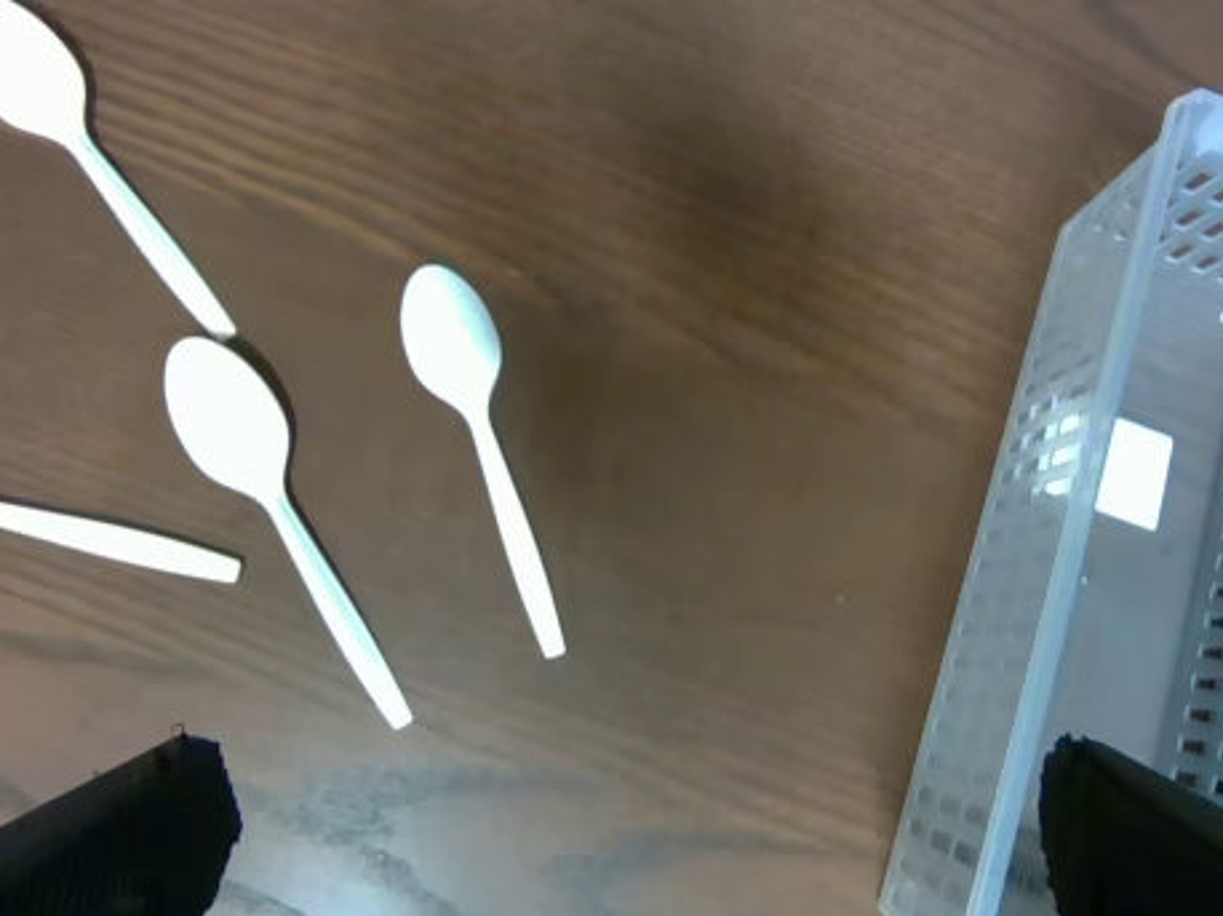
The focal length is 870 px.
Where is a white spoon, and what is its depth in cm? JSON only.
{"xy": [225, 409], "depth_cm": 33.7}
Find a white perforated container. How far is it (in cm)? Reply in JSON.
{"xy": [1186, 618], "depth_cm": 38.0}
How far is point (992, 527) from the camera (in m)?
0.36
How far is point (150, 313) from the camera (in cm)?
34.4
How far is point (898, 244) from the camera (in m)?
0.39
